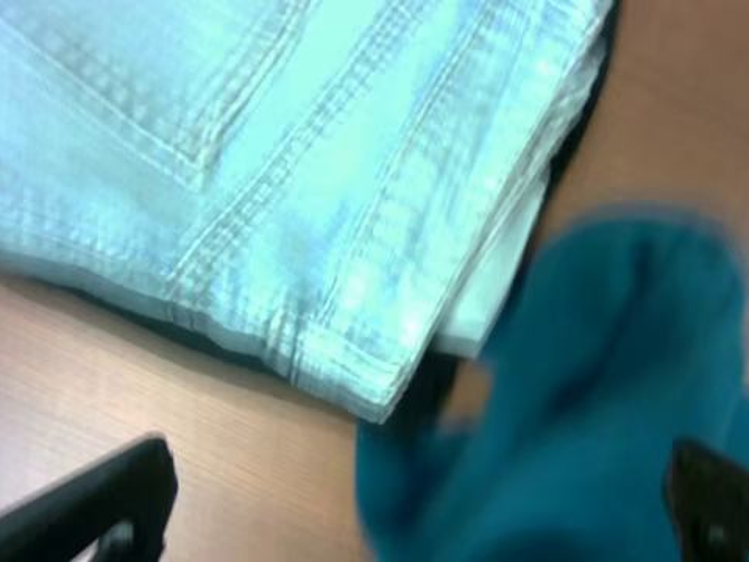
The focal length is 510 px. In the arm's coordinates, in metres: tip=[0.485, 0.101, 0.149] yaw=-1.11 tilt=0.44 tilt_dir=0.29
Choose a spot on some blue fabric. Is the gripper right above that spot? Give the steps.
Blue fabric: pixel (615, 350)
Where the gripper would land: (401, 371)
Error right in the picture ≈ 0.115 m
Error up in the picture ≈ -0.004 m
Picture right, in the arm's axes = (cos(yaw), sin(yaw)) = (cos(-1.11), sin(-1.11)) = (0.445, -0.896)
Picture up, in the arm's axes = (-sin(yaw), cos(yaw)) = (0.896, 0.445)
Move = error right × picture right + error up × picture up = 0.115 × (0.445, -0.896) + (-0.004) × (0.896, 0.445) = (0.048, -0.105) m
New position = tip + move = (0.485, 0.101) + (0.048, -0.105) = (0.533, -0.004) m
Distance to move = √(0.048² + (-0.105)²) = 0.115 m
Lined up (within 0.02 m)? 0.115 ≥ 0.02, so no
